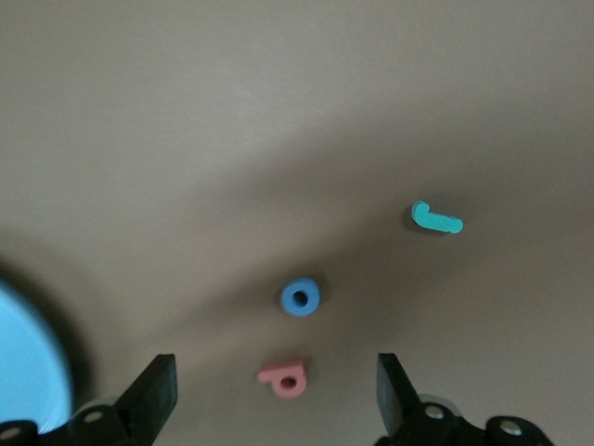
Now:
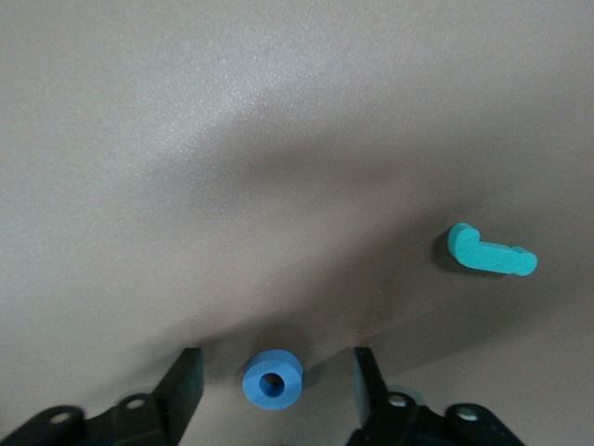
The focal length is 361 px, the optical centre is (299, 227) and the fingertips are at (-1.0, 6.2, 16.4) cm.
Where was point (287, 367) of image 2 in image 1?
[309, 287]
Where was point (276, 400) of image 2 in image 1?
[302, 309]
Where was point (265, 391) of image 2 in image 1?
[295, 304]
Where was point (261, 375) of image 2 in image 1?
[292, 294]
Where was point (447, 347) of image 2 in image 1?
[412, 279]
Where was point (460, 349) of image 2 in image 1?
[420, 281]
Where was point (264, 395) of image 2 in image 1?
[294, 306]
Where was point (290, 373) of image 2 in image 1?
[312, 290]
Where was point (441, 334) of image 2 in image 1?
[408, 270]
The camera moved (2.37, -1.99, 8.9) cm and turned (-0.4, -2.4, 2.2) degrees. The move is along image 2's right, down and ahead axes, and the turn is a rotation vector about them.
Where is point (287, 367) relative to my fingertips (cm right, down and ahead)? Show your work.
Same point in image 1: (309, 287)
Lens distortion: small
Without the rotation = (309, 287) rotated by (0.4, 2.4, -2.2) degrees = (326, 284)
Disparity in y = 284 - 367 = -83 px
Pixels from centre = 284 - 227 = 57 px
Depth = (focal length * move down - pixels from centre * move ahead) / disparity = (361 * (-1.99) - 57 * 8.9) / (-83) = (-718.39 - 507.3) / (-83) = -1225.69 / (-83) = 14.8 cm
Right of the camera = (x - centre x) * depth / focal length = (287 - 299) * 14.8 / 361 = -0.5 cm
Down from the camera = (y - centre y) * depth / focal length = (367 - 227) * 14.8 / 361 = 5.7 cm
Offset = (right, down, depth) - fingertips = (-0.5, 5.7, 14.8) - (-1.0, 6.2, 16.4) = (0.5, -0.5, -1.6) cm
Between the fingers? yes
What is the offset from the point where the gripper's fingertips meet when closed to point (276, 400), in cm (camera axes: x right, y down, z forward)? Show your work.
Same point in image 1: (302, 309)
Lens distortion: small
Without the rotation = (302, 309) rotated by (0.4, 2.4, -2.2) degrees = (320, 306)
Disparity in y = 306 - 400 = -94 px
Pixels from centre = 306 - 227 = 79 px
Depth = (focal length * move down - pixels from centre * move ahead) / disparity = (361 * (-1.99) - 79 * 8.9) / (-94) = (-718.39 - 703.1) / (-94) = -1421.49 / (-94) = 15.1 cm
Right of the camera = (x - centre x) * depth / focal length = (276 - 299) * 15.1 / 361 = -1.0 cm
Down from the camera = (y - centre y) * depth / focal length = (400 - 227) * 15.1 / 361 = 7.2 cm
Offset = (right, down, depth) - fingertips = (-1.0, 7.2, 15.1) - (-1.0, 6.2, 16.4) = (0.0, 1.0, -1.3) cm
Between the fingers? yes
